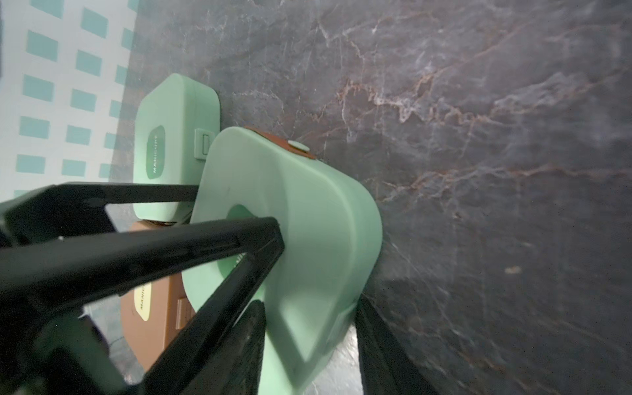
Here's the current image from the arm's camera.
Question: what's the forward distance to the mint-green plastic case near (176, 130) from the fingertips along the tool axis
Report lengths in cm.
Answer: Projected onto the approach axis, the distance from the fingertips to the mint-green plastic case near (176, 130) comes to 10.5 centimeters.

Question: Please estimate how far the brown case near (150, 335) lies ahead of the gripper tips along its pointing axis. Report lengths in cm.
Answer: Along the tool axis, the brown case near (150, 335) sits beyond the tool tip by 4.7 centimeters.

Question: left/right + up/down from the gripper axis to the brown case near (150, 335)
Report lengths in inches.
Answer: Aligning the claw with the brown case near (150, 335) in the gripper's own frame takes 5.1 inches to the left and 3.4 inches down.

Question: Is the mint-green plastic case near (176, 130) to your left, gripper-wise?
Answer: Yes.

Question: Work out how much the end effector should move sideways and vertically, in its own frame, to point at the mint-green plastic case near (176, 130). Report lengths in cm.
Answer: To center the mint-green plastic case near (176, 130) on the tool axis, the gripper moves 10.3 centimeters to the left and 5.2 centimeters up.

